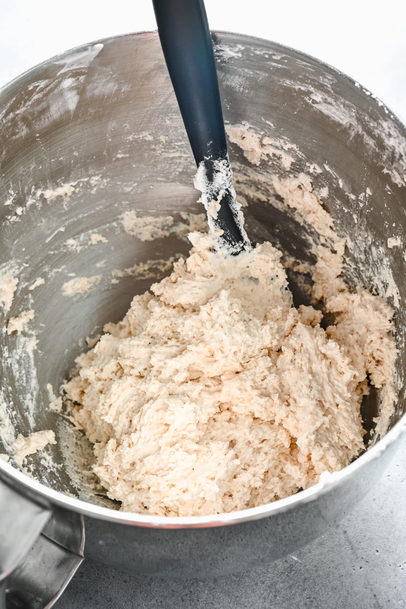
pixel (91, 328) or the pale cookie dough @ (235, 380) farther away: Pixel (91, 328).
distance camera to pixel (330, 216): 37.0 cm.
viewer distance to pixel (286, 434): 34.6 cm.
